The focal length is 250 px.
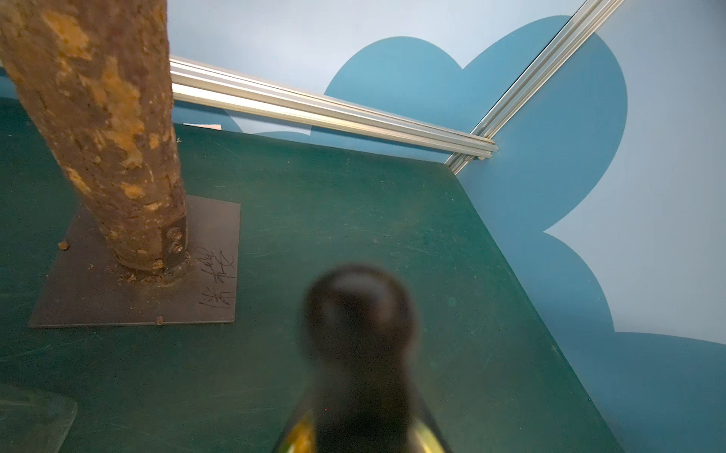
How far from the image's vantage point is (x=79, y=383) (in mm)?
188

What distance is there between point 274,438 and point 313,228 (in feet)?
0.729

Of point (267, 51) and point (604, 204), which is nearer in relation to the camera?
point (267, 51)

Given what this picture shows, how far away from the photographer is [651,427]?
0.425 metres

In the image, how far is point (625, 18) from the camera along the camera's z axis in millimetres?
411

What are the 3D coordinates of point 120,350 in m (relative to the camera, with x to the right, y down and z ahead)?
(-0.194, 0.079, 0.207)

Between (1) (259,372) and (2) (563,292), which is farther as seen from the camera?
(2) (563,292)

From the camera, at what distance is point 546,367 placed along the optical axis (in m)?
0.451

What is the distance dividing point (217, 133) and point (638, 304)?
0.715 metres

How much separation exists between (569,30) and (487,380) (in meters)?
0.576

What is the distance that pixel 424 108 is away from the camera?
0.500 meters

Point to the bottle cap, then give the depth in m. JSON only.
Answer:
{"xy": [359, 313], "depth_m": 0.324}

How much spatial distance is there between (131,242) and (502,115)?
66.0 cm

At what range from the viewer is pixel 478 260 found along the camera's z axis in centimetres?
50.4

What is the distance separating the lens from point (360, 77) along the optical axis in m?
0.405

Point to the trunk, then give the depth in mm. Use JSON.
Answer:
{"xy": [98, 137], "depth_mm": 118}

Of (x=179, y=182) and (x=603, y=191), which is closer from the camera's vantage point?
(x=179, y=182)

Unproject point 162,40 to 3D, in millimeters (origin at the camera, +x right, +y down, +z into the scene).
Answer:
(-84, -83, 109)

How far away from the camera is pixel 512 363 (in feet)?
1.359
